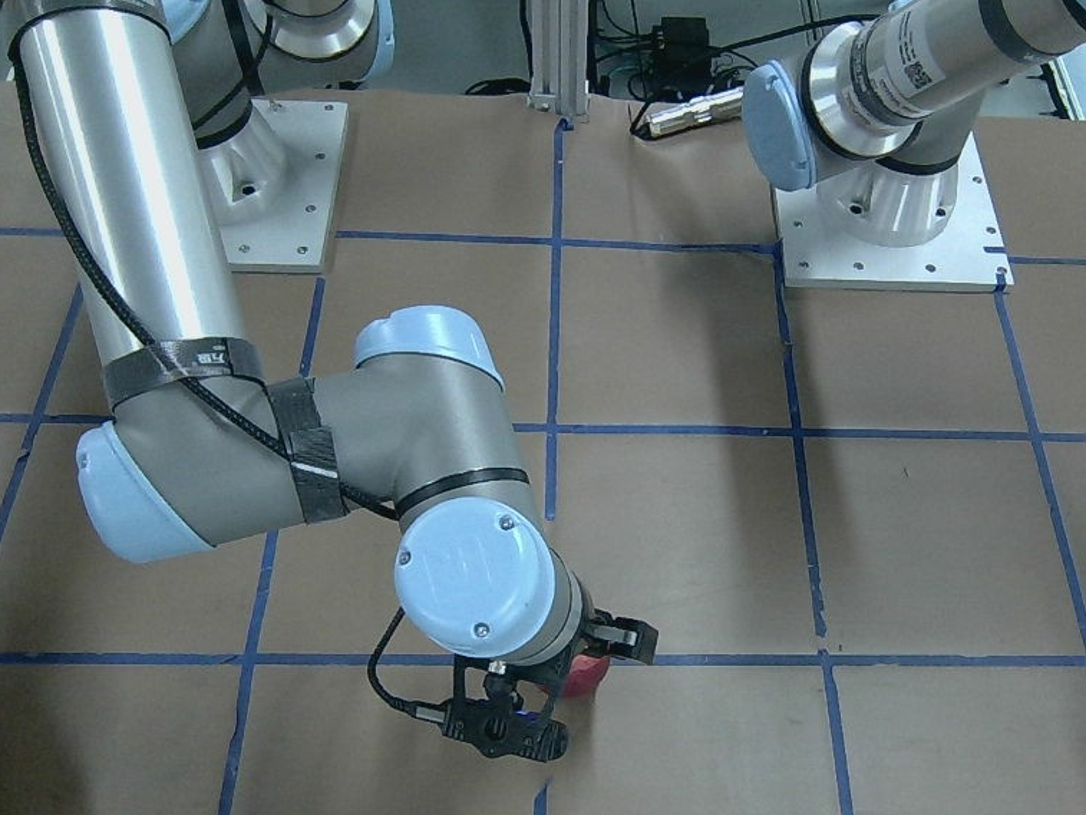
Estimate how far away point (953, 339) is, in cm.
104.9
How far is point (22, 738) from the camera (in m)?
0.800
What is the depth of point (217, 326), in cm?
52.6
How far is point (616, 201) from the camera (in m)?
1.131
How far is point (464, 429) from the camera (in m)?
0.532
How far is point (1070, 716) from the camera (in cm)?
85.2
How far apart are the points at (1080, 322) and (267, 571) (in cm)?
86.7
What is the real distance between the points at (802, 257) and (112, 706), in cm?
79.5
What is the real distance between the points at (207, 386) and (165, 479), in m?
0.052
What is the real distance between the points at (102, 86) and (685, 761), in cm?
60.6
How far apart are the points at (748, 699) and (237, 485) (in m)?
0.480
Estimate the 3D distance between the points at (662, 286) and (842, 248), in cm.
20.5
